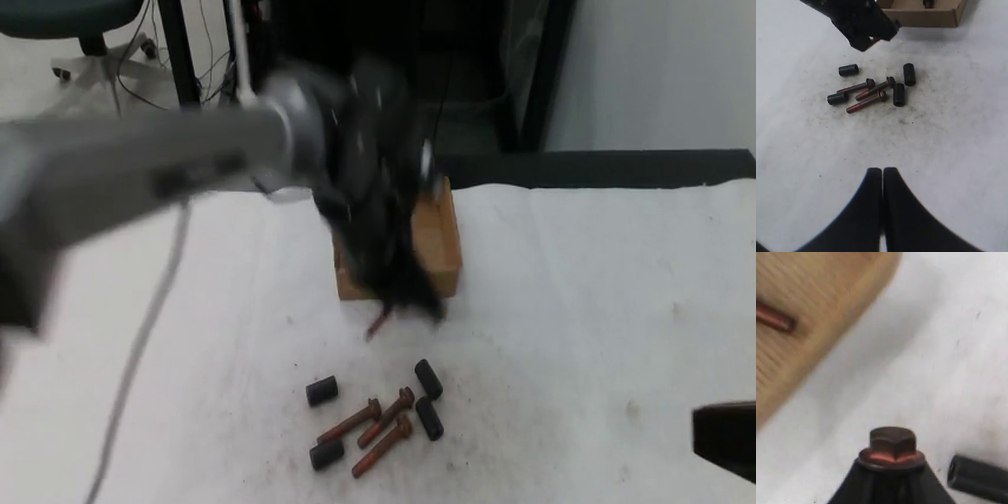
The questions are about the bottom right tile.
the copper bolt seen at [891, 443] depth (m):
0.10
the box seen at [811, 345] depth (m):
0.18
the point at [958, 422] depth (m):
0.22
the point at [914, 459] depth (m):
0.10
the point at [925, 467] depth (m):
0.10
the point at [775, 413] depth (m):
0.21
